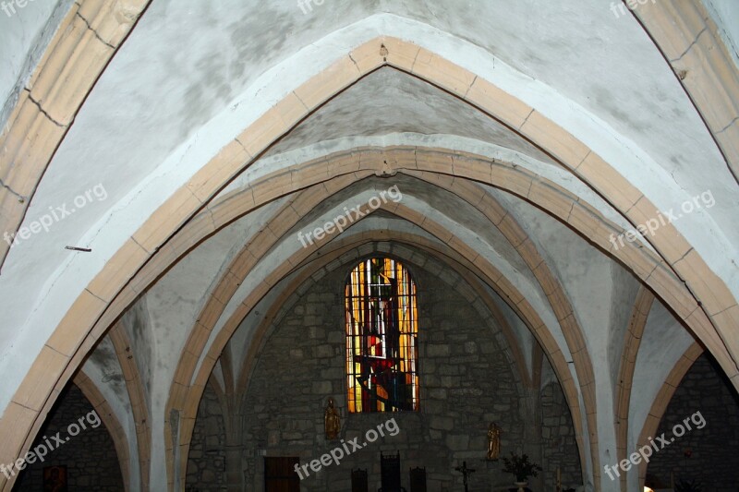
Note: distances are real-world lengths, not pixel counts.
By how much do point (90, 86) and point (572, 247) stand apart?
5924 millimetres

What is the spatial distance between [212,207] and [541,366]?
26.3 ft

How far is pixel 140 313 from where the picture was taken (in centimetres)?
911

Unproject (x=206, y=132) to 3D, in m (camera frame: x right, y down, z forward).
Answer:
(-1.01, -0.70, 5.55)

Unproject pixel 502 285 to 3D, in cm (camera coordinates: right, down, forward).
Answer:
(149, 44, 999)

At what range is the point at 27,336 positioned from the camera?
530 centimetres

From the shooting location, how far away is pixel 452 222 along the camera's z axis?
988cm

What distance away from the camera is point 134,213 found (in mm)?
5566

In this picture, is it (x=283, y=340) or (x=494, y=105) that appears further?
(x=283, y=340)

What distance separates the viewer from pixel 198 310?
30.1 feet

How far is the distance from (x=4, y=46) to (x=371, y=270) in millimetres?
11069

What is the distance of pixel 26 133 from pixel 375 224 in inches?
328

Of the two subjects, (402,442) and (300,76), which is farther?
(402,442)

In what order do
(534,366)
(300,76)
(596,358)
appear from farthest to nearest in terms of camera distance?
1. (534,366)
2. (596,358)
3. (300,76)

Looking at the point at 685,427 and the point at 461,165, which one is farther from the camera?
the point at 685,427

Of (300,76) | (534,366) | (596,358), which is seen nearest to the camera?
(300,76)

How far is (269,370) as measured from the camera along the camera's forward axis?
14.1 m

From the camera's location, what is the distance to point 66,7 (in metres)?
3.48

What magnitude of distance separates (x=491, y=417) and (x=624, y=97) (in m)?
9.49

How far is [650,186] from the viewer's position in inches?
214

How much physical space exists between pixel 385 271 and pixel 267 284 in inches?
176

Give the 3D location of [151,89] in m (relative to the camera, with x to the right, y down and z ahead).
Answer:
(-1.15, -0.82, 4.71)

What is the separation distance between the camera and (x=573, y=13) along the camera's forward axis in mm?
4566
